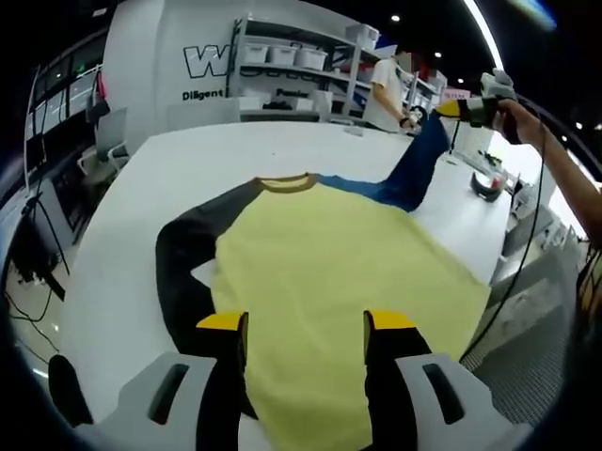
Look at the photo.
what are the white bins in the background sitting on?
a shelving unit
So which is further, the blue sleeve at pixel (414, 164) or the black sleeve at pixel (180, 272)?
the blue sleeve
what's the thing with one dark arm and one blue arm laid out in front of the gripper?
it's a long-sleeved shirt.
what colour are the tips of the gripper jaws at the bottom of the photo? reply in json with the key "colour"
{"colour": "yellow"}
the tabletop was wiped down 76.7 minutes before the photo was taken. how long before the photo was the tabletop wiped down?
76.7 minutes
